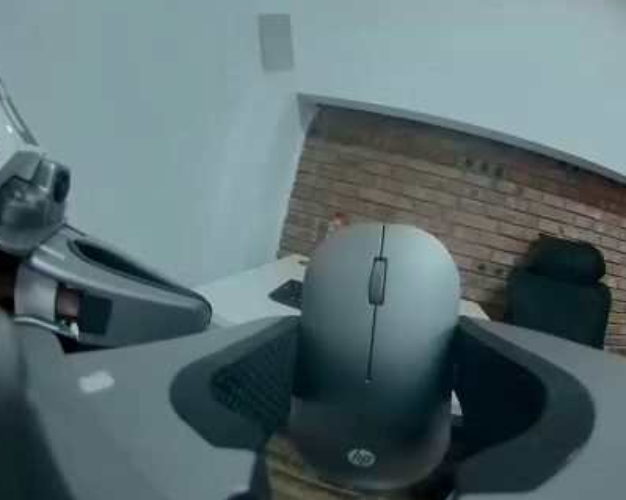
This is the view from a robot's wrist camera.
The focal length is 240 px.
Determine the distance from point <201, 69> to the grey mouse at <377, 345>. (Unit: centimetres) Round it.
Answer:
It's about 89 centimetres.
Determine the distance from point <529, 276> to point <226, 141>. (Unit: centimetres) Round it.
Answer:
It's about 121 centimetres.
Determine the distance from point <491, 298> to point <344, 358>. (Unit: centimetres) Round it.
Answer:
It's about 101 centimetres.
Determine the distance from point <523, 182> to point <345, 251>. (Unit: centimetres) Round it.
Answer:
It's about 104 centimetres.
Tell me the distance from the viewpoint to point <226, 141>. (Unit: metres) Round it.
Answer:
Roughly 0.83 metres.
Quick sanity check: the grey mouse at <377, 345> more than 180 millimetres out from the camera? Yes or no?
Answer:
No.
